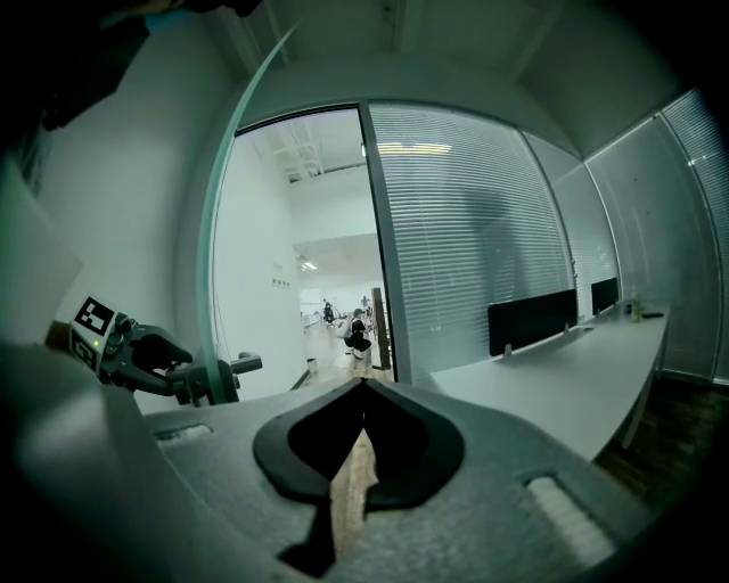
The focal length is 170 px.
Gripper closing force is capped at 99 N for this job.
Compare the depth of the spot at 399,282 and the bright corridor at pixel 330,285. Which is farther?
the bright corridor at pixel 330,285
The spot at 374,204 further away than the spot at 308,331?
no
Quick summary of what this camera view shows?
A fisheye view of a dim room with a long white table on the right, blinds behind glass panels, and a black gripper at a glass door's handle on the left, with a bright space beyond.
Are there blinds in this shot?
Yes, behind the glass panels.
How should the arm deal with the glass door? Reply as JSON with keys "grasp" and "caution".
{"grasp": "hold it by the handle, not the glass edge", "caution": "move it slowly and keep the arm clear of the frame and anyone passing through"}
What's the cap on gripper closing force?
The gripper closing force is capped at 99 N.
